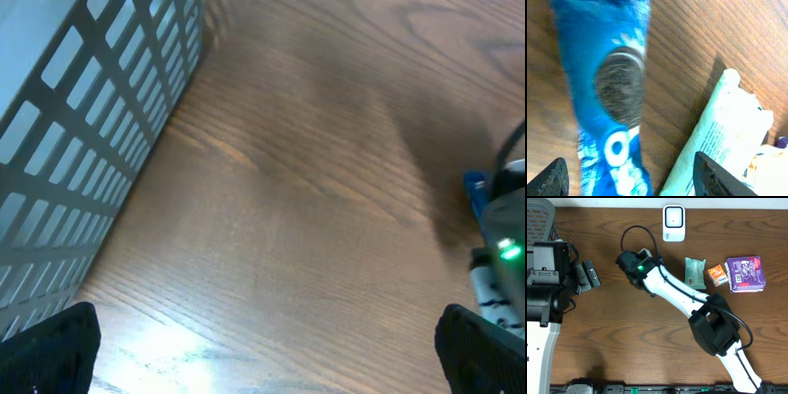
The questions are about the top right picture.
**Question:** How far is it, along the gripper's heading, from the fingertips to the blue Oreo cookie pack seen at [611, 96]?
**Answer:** 3.3 centimetres

